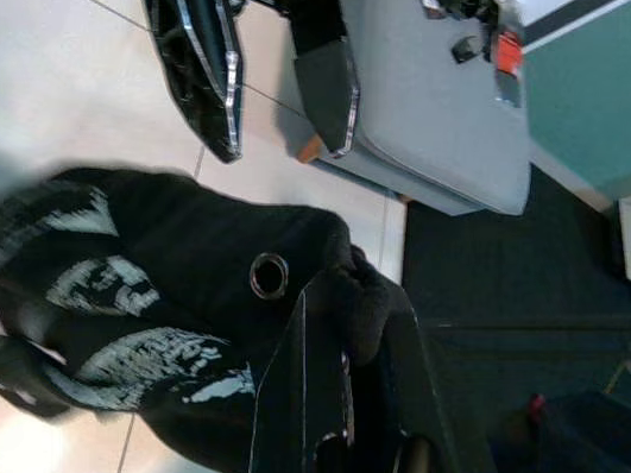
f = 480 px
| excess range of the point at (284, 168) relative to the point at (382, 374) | 1079 millimeters |
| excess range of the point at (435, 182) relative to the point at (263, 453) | 916 millimeters |
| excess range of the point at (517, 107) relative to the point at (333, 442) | 1084 millimeters |
